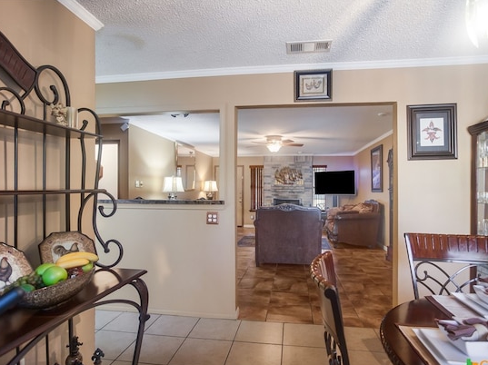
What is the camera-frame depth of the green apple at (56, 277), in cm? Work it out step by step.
Edges: (42, 281), (66, 270)
True size across the line of sight ≈ 10.2 cm
Apparent size = √((66 − 42)² + (281 − 270)²) = 26 px
Focal length ≈ 270 px
Depth = focal length × true size / apparent size = 270 × 10.2 / 26 = 105.9 cm
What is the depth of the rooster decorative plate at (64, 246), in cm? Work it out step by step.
Edges: (38, 251), (93, 240)
True size across the line of sight ≈ 28.0 cm
Apparent size = √((93 − 38)² + (251 − 240)²) = 56 px
Depth = focal length × true size / apparent size = 270 × 28.0 / 56 = 135.0 cm
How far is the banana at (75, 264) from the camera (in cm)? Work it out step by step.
Edges: (58, 266), (89, 260)
True size across the line of sight ≈ 13.7 cm
Apparent size = √((89 − 58)² + (266 − 260)²) = 32 px
Depth = focal length × true size / apparent size = 270 × 13.7 / 32 = 115.6 cm
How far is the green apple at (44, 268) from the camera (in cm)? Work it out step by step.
Edges: (36, 274), (53, 263)
True size across the line of sight ≈ 7.8 cm
Apparent size = √((53 − 36)² + (274 − 263)²) = 20 px
Depth = focal length × true size / apparent size = 270 × 7.8 / 20 = 105.3 cm
